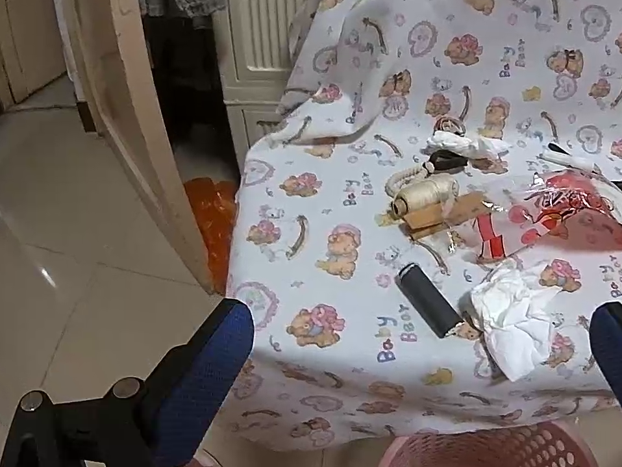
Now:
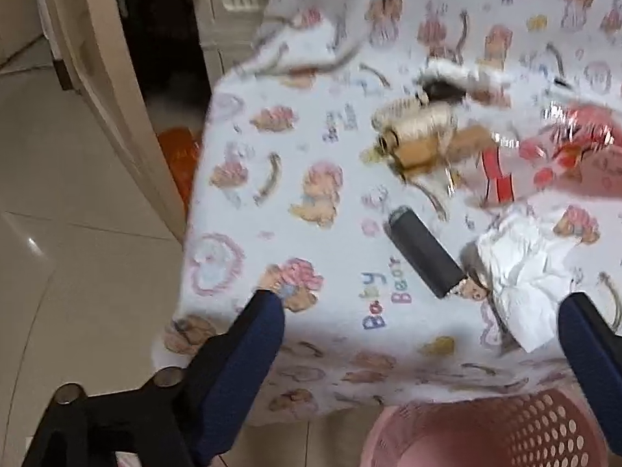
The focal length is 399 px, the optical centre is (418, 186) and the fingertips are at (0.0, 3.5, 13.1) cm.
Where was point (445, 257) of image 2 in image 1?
[445, 304]
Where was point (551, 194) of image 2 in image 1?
[538, 250]
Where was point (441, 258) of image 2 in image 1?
[442, 305]
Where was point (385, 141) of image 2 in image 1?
[397, 206]
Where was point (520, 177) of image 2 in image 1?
[510, 237]
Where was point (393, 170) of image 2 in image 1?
[403, 231]
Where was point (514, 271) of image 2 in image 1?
[501, 316]
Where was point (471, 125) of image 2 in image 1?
[471, 191]
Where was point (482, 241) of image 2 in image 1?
[475, 291]
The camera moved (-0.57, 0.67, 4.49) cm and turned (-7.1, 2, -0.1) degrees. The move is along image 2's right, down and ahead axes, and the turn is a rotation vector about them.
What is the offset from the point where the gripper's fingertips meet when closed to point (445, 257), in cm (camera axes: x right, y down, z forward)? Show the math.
In image 1: (445, 304)
Lens distortion: small
With the camera's turn undone = (445, 304) rotated by (7.1, -2, 0.1) degrees = (430, 252)
Shift in x = 430 - 445 = -15 px
Pixels from centre = 430 - 418 = 12 px
Depth = (focal length * move right - pixels from centre * move ahead) / shift = (399 * (-0.57) - 12 * 4.49) / (-15) = (-227.43 - 53.88) / (-15) = -281.31 / (-15) = 18.8 cm
Right of the camera = (x - centre x) * depth / focal length = (445 - 418) * 18.8 / 399 = 1.3 cm
Down from the camera = (y - centre y) * depth / focal length = (257 - 186) * 18.8 / 399 = 3.3 cm
Offset = (right, down, depth) - fingertips = (1.3, 3.3, 18.8) - (0.0, 3.5, 13.1) = (1.3, -0.2, 5.7) cm
Would the fingertips close on that exact spot? no
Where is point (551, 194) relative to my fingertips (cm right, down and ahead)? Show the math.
In image 1: (538, 250)
Lens distortion: small
With the camera's turn undone = (538, 250) rotated by (7.1, -2, 0.1) degrees = (522, 200)
Shift in x = 522 - 551 = -29 px
Pixels from centre = 522 - 418 = 104 px
Depth = (focal length * move right - pixels from centre * move ahead) / shift = (399 * (-0.57) - 104 * 4.49) / (-29) = (-227.43 - 466.96) / (-29) = -694.39 / (-29) = 23.9 cm
Right of the camera: about 8.3 cm
Down from the camera: about 0.5 cm
Offset = (right, down, depth) - fingertips = (8.3, 0.5, 23.9) - (0.0, 3.5, 13.1) = (8.3, -3.0, 10.8) cm
Would the fingertips close on that exact spot? no
